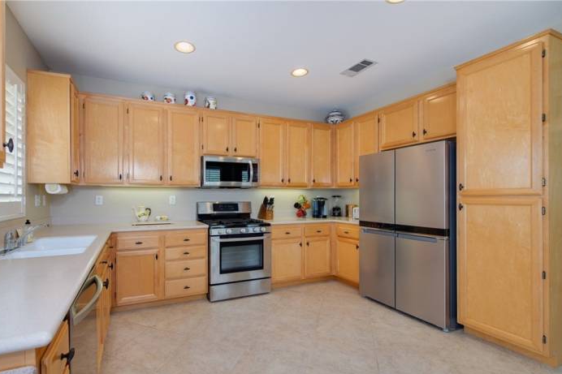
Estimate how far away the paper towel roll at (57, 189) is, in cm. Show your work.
Endpoints: (44, 189), (68, 189)
Actual span ≈ 22.3 cm
Span in the image = 68 - 44 = 24 px
Focal length ≈ 280 px
Depth = focal length * actual span / span in the image = 280 * 22.3 / 24 = 260.2 cm
